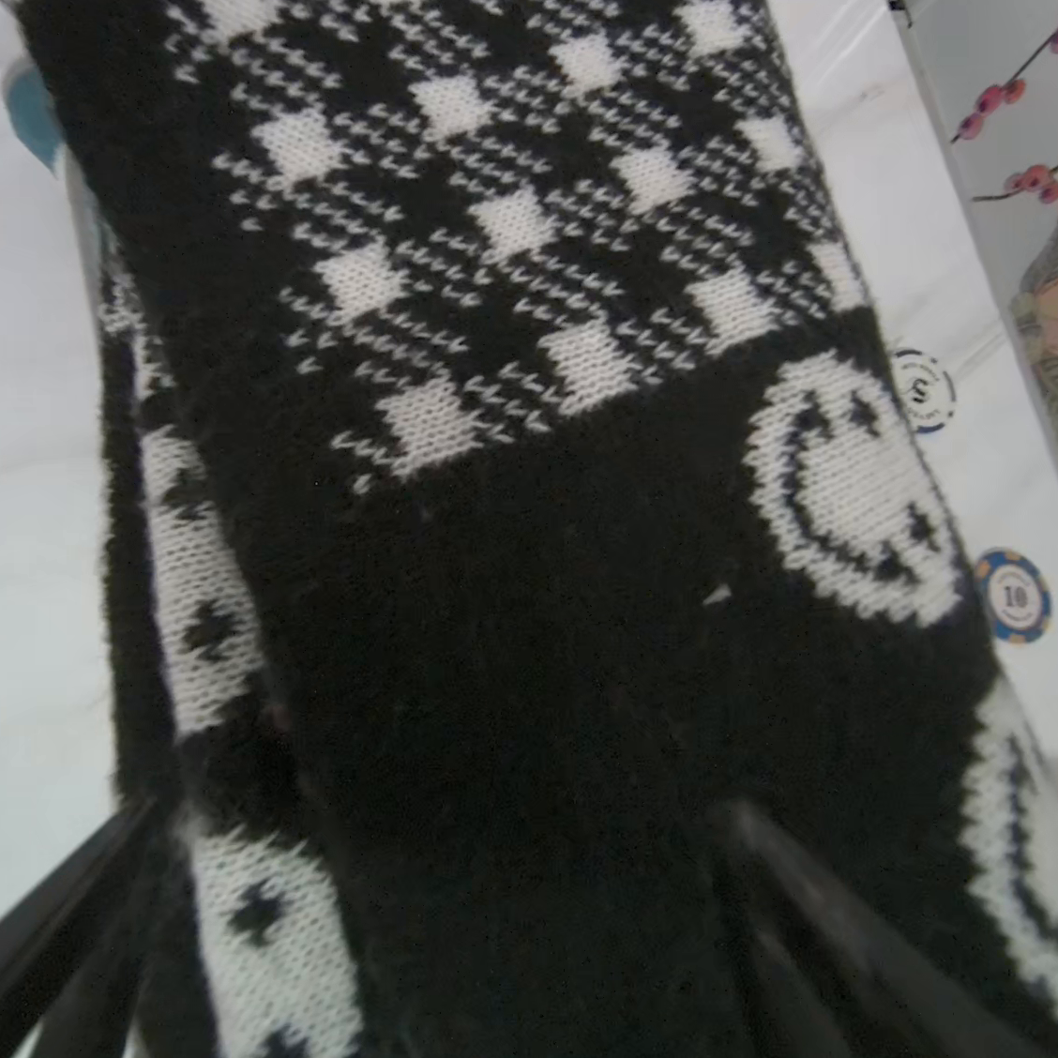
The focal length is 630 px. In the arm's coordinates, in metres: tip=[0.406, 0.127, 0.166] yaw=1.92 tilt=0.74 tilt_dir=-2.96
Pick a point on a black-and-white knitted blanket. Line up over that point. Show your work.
Black-and-white knitted blanket: pixel (483, 236)
Spot straight below the gripper: (419, 807)
Offset right in the picture: about 0.013 m
Offset up in the picture: about 0.119 m
Picture right, in the arm's axes = (cos(yaw), sin(yaw)) = (cos(1.92), sin(1.92)) = (-0.342, 0.940)
Picture up, in the arm's axes = (-sin(yaw), cos(yaw)) = (-0.940, -0.342)
Move = offset right * picture right + offset up * picture up = 0.013 * (-0.342, 0.940) + 0.119 * (-0.940, -0.342) = (-0.116, -0.028) m
Target = tip + move = (0.406, 0.127) + (-0.116, -0.028) = (0.290, 0.099) m
Length of the move = sqrt((-0.116)^2 + (-0.028)^2) = 0.119 m
Already lined up (within 0.02 m)? 0.119 >= 0.02, so no
